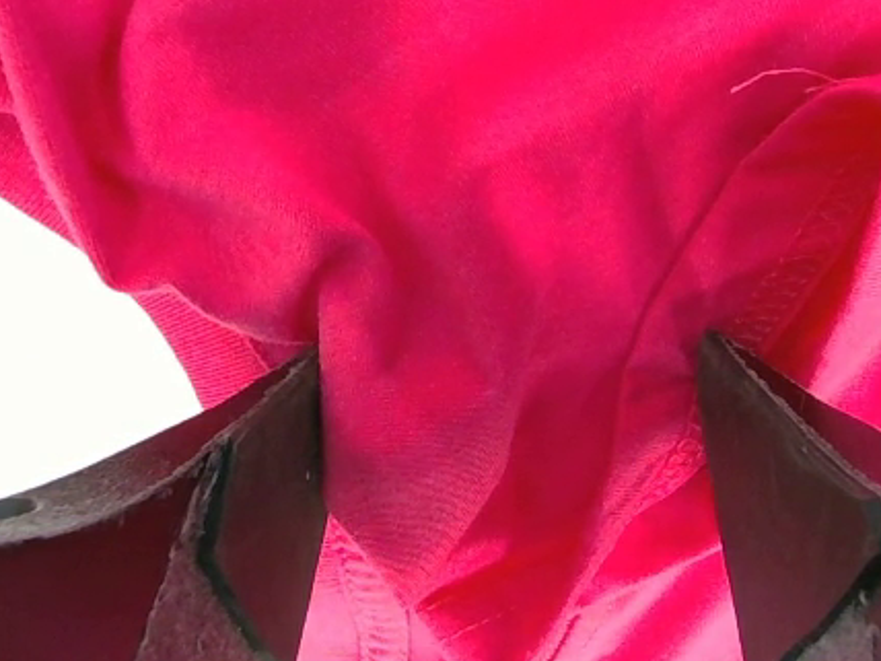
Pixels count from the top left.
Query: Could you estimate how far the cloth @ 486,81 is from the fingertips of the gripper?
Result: About 5.2 cm straight-line.
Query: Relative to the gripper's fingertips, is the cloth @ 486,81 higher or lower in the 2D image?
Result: The cloth @ 486,81 is higher in the 2D image.
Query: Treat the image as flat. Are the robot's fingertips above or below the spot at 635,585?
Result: In the image, the robot's fingertips are above the spot at 635,585.
